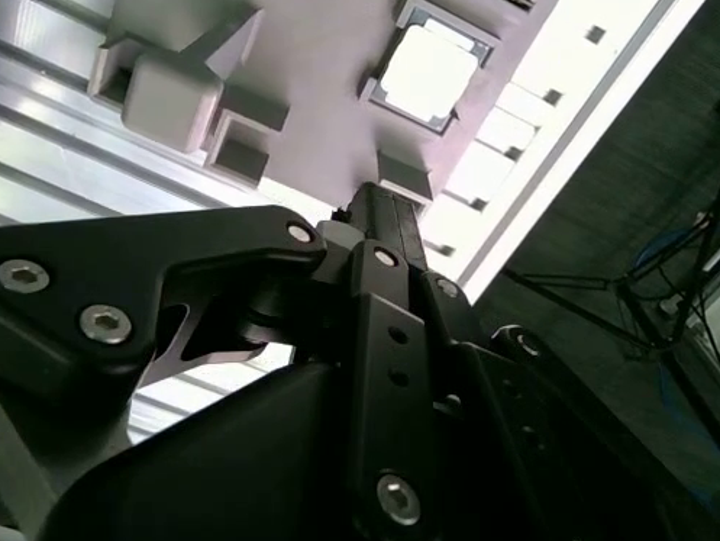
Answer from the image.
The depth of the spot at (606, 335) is 5 ft.
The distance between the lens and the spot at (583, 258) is 5 ft.
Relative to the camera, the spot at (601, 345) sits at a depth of 5 ft.
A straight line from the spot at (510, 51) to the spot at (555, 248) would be 4 ft long.
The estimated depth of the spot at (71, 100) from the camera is 1 ft.
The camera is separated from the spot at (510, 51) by 1 ft.
